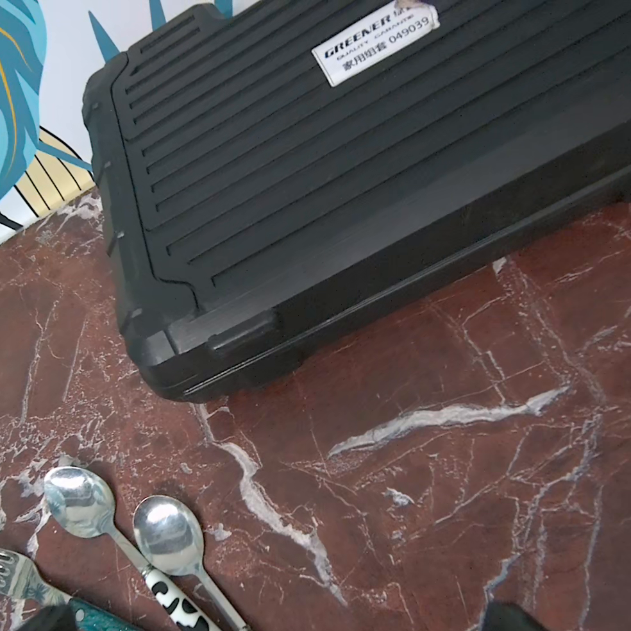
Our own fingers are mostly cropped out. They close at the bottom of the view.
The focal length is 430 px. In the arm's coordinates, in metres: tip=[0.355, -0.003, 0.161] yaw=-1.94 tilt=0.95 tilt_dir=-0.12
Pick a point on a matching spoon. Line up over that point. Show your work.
Matching spoon: pixel (168, 532)
Where the gripper would land: (371, 610)
Offset right in the picture ≈ -0.111 m
Offset up in the picture ≈ 0.037 m
Picture right, in the arm's axes = (cos(yaw), sin(yaw)) = (cos(-1.94), sin(-1.94)) = (-0.361, -0.933)
Picture up, in the arm's axes = (-sin(yaw), cos(yaw)) = (0.933, -0.361)
Move = offset right × picture right + offset up × picture up = -0.111 × (-0.361, -0.933) + 0.037 × (0.933, -0.361) = (0.075, 0.090) m
Goal = tip + move = (0.355, -0.003) + (0.075, 0.090) = (0.430, 0.087) m
Distance to move = √(0.075² + 0.090²) = 0.117 m
Lined up before moving (within 0.02 m)? 0.117 ≥ 0.02, so no
